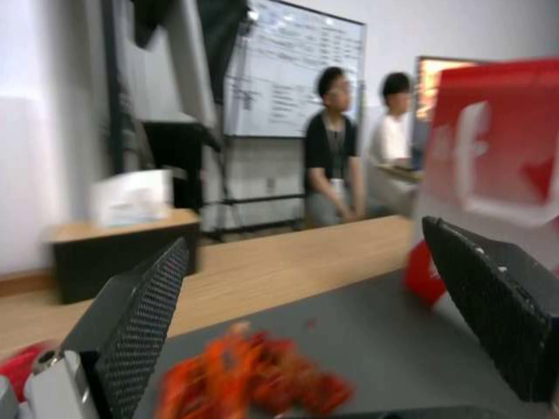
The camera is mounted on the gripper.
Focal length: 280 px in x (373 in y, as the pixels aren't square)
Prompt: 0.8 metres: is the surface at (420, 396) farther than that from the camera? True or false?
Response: False.

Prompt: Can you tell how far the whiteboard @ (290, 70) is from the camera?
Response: 2.582 metres.

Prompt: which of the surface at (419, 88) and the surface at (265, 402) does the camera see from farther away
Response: The surface at (419, 88).

